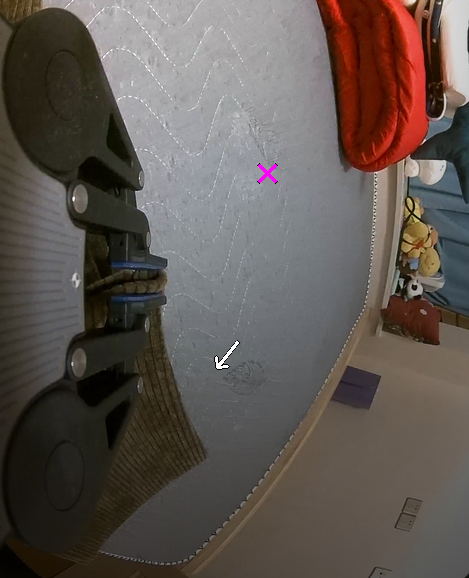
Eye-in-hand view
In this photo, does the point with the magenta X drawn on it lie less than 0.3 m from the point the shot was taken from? no
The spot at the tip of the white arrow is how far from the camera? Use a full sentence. The depth of the spot at the tip of the white arrow is 0.444 m.
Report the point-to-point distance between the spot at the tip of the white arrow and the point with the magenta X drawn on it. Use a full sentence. The distance of the spot at the tip of the white arrow from the point with the magenta X drawn on it is about 0.326 m.
